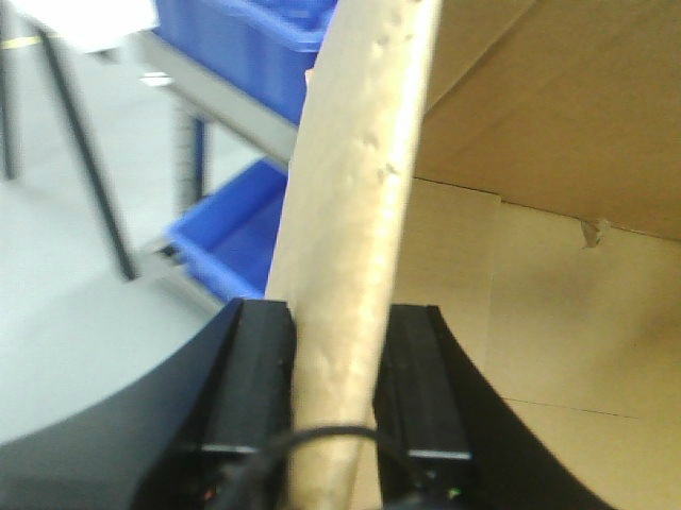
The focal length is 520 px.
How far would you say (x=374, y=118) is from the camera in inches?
3.56

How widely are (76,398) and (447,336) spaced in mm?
1309

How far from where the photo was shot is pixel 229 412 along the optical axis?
0.08 metres

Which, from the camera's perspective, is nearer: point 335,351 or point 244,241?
point 335,351

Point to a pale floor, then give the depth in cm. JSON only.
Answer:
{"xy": [64, 288], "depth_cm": 136.9}

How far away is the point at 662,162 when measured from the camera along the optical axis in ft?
0.93

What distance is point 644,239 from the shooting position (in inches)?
14.54

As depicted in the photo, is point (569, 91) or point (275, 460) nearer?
point (275, 460)

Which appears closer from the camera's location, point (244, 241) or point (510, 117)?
point (510, 117)

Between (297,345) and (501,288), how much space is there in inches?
10.72

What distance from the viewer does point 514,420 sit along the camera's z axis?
79 mm

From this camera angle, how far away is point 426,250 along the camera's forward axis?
1.065 ft

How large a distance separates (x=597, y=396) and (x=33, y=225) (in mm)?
1514

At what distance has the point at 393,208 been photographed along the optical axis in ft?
0.28

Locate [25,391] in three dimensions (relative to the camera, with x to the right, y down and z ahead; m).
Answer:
(-0.678, 0.358, 1.191)

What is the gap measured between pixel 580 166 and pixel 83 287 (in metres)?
1.34

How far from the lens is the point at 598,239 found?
363 mm

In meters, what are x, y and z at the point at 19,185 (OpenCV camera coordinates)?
(-0.900, -0.139, 1.554)
